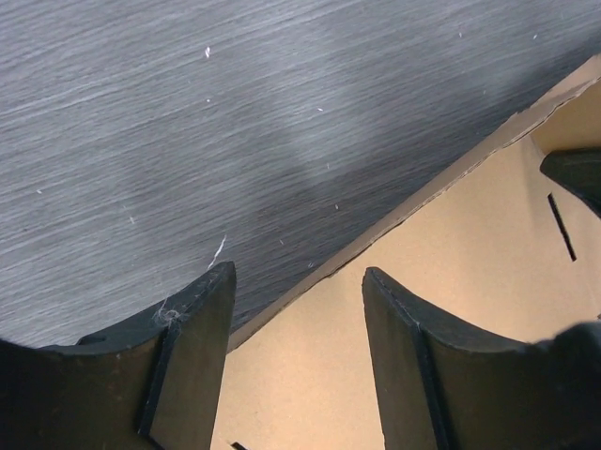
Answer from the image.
[request] How far back from the lens is the spot at (152, 207)? Round it.
[reply] Approximately 23 centimeters.
[request] Find the distance between the spot at (536, 37) and the camera. Round it.
[reply] About 24 centimeters.
[request] How far would I have to move to get from the spot at (495, 262) to the spot at (439, 395) in a straight line? Round it.
[reply] Estimated: 23 centimeters.
[request] How far is the spot at (548, 242) from me, looking through this camera? Round it.
[reply] Looks like 26 centimeters.
[request] Depth of the spot at (460, 182) from the viewer? Round it.
[reply] The depth is 25 centimeters.
[request] Would the spot at (439, 395) be more than 10 centimeters from the camera in this shot? (yes/no)
[reply] no
[request] Compute the depth of the spot at (495, 262) in camera coordinates. Round it.
[reply] It's 26 centimeters away.
